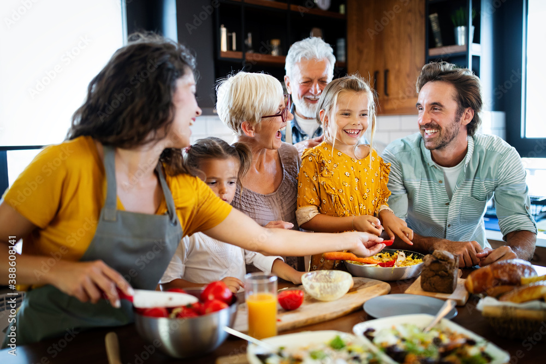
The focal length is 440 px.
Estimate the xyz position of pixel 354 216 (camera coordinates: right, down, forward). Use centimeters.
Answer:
(37, 16, 197)

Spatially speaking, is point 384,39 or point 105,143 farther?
point 384,39

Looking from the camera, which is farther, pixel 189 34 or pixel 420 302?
pixel 189 34

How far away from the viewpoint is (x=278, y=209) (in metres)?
2.17

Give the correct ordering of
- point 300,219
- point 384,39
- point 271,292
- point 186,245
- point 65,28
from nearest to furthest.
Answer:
point 271,292 → point 186,245 → point 300,219 → point 65,28 → point 384,39

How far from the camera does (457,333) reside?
1078 mm

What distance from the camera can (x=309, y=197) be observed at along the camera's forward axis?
6.95 feet

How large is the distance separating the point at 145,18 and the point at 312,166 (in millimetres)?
2185

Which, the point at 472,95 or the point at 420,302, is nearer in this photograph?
the point at 420,302

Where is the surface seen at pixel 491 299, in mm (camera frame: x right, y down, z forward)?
(590, 318, 1175)

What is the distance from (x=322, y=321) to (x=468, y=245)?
2.88 ft

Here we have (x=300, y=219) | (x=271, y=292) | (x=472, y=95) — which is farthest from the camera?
(x=472, y=95)

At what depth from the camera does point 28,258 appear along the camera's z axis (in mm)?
1140

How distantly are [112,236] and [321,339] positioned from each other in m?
0.62

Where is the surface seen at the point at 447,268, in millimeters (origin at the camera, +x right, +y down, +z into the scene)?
(583, 290, 1454)

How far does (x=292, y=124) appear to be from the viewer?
3.30 metres

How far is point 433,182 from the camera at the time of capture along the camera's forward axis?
2453 millimetres

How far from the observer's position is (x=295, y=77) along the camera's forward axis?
3.13 m

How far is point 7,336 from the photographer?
1347mm

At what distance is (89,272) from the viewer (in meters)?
1.04

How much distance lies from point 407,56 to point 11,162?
3.23 metres

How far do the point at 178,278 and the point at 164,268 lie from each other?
1.15 ft

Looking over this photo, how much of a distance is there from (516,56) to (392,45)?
105 cm
